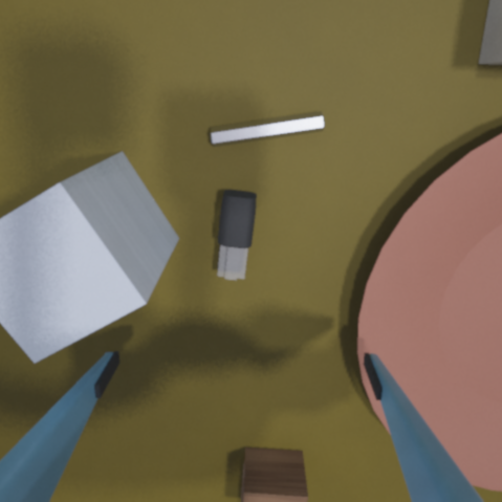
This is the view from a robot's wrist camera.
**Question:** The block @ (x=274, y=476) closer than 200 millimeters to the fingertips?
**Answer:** yes

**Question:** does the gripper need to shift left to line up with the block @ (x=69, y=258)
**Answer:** yes

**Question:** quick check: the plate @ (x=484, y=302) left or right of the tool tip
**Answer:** right

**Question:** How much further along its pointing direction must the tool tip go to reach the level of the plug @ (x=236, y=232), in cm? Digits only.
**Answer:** 2.0

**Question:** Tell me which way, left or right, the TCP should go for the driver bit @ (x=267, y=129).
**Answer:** right

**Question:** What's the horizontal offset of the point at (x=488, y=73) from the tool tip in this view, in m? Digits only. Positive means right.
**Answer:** +0.096

